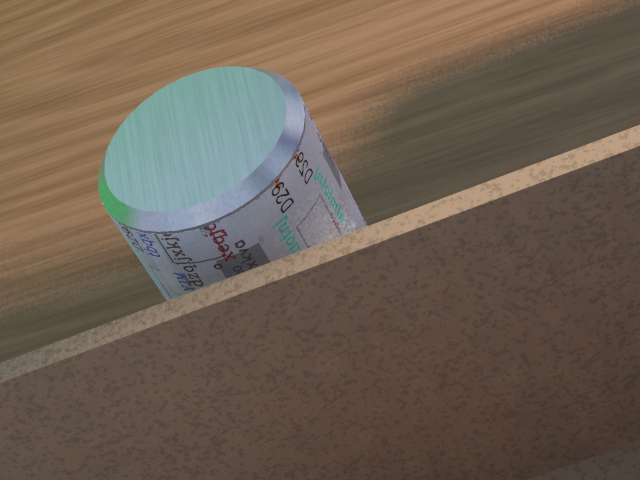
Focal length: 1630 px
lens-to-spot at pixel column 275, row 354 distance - 45 cm
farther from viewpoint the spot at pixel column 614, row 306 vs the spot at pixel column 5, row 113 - The spot at pixel column 5, row 113
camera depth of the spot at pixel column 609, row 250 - 44 cm
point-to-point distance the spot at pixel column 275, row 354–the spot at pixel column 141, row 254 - 6 cm
